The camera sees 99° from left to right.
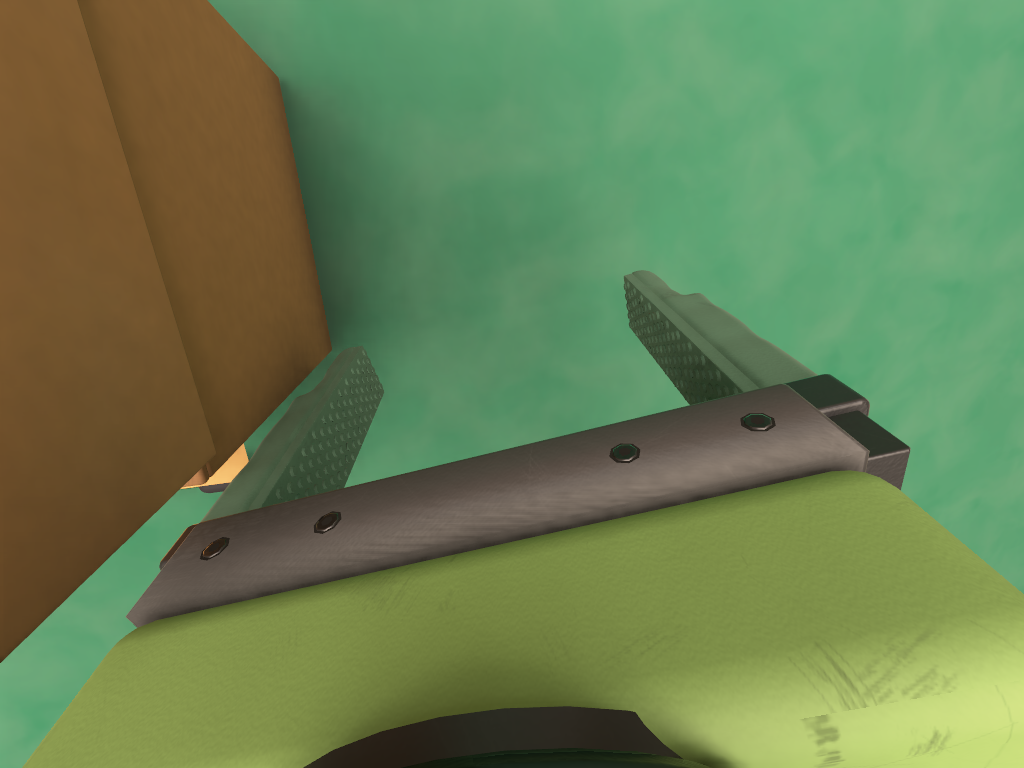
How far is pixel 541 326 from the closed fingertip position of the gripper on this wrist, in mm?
59

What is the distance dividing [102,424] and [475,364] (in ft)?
0.58

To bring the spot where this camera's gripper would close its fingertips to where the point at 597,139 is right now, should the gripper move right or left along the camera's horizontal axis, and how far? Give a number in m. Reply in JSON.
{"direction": "right", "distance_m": 0.048}

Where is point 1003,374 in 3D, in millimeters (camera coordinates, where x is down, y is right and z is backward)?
(-7, 347, -306)

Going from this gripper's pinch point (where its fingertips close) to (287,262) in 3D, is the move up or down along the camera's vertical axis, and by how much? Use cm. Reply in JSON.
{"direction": "up", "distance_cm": 2.7}

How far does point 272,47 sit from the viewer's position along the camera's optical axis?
181 mm

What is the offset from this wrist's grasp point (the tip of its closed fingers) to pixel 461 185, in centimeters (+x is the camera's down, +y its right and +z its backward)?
(-7.6, -1.8, -2.5)

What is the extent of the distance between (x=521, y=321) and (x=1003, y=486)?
16.24 inches

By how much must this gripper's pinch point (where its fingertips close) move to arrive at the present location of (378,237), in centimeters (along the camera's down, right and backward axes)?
(-5.1, -5.8, -2.6)

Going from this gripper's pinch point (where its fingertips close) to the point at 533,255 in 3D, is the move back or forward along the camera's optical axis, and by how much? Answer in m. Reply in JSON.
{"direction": "forward", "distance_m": 0.041}

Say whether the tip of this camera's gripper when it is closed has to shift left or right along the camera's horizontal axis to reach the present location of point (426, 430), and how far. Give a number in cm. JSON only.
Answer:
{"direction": "left", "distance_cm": 4.2}

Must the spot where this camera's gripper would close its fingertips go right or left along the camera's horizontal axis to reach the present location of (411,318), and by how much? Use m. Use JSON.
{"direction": "left", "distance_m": 0.046}

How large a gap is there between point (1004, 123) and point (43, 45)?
0.41 m

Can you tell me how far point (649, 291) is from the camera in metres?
0.15

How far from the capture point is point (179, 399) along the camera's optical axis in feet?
0.28

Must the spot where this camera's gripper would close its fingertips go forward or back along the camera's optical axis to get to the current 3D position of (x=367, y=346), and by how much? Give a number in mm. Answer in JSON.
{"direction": "forward", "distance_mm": 40}

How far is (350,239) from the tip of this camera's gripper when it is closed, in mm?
90

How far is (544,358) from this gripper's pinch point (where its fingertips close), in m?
0.06

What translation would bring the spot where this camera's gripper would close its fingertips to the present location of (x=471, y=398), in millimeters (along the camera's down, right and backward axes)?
(28, -16, -59)

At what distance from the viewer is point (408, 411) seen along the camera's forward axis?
0.24m
